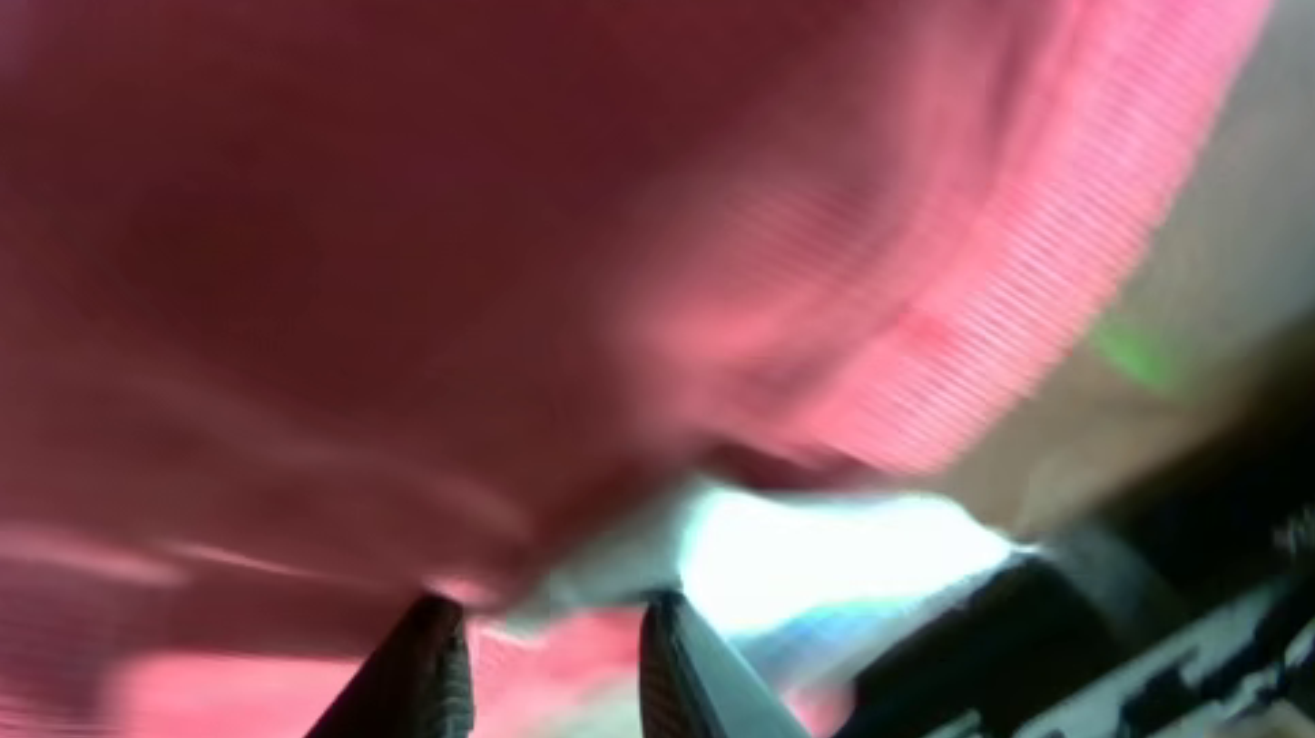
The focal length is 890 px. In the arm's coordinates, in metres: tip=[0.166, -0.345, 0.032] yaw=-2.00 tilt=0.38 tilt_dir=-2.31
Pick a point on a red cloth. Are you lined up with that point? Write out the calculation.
Red cloth: at (317, 189)
Where the gripper would land: (450, 418)
Error right in the image ≈ -0.014 m
Error up in the image ≈ 0.038 m
Image right, in the arm's axes = (cos(yaw), sin(yaw)) = (cos(-2.00), sin(-2.00)) = (-0.416, -0.909)
Image up, in the arm's axes = (-sin(yaw), cos(yaw)) = (0.909, -0.416)
Move = error right * image right + error up * image up = -0.014 * (-0.416, -0.909) + 0.038 * (0.909, -0.416) = (0.040, -0.003) m
New position = tip + move = (0.166, -0.345) + (0.040, -0.003) = (0.206, -0.348) m
Length of the move = sqrt(0.040^2 + (-0.003)^2) = 0.040 m
Lined up (within 0.02 m)? 0.040 >= 0.02, so no
